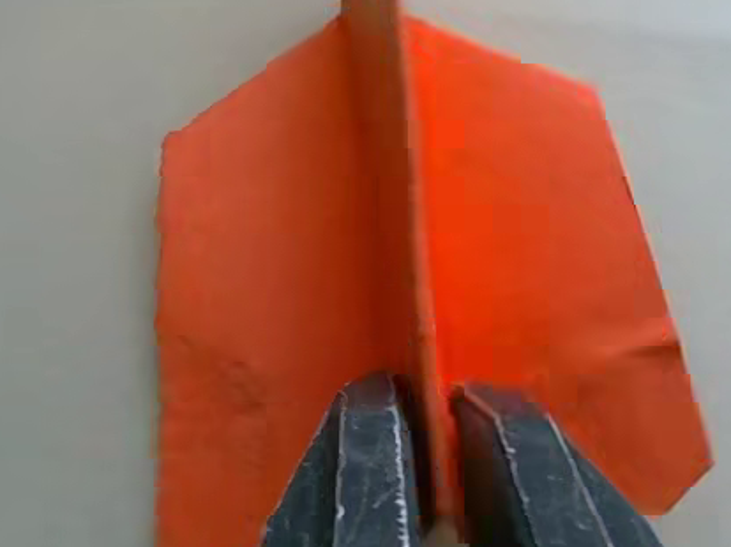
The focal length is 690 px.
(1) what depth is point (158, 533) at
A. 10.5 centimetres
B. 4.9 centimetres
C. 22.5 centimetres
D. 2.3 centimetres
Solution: A. 10.5 centimetres
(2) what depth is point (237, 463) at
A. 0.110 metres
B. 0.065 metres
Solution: A. 0.110 metres
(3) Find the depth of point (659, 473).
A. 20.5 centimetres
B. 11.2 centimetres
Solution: B. 11.2 centimetres
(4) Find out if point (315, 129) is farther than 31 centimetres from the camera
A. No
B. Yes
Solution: A. No
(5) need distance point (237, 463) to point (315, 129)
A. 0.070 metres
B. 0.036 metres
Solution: A. 0.070 metres
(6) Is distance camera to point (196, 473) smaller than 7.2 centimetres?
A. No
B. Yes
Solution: A. No
